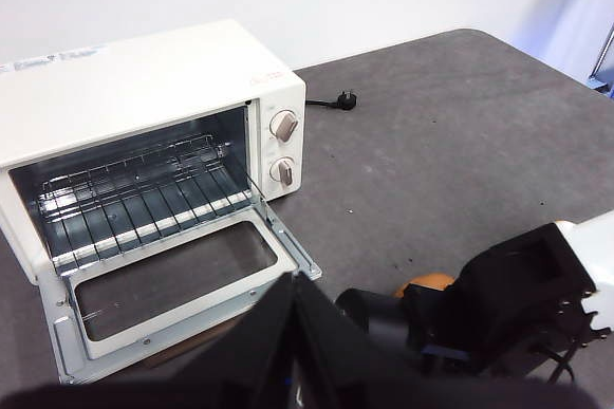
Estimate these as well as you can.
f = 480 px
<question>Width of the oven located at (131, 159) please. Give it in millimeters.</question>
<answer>I'd put it at 358mm.</answer>
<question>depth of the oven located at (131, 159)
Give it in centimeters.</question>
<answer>I'd estimate 69.9cm.</answer>
